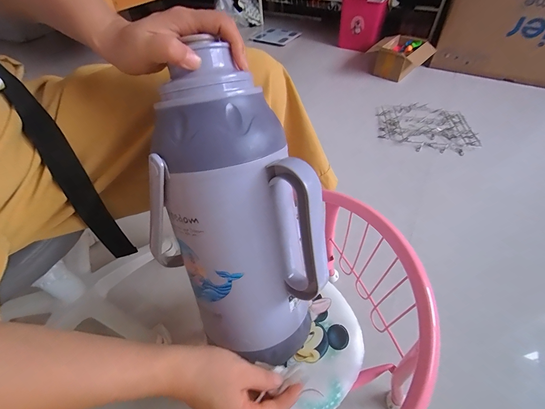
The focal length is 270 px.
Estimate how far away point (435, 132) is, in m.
1.065
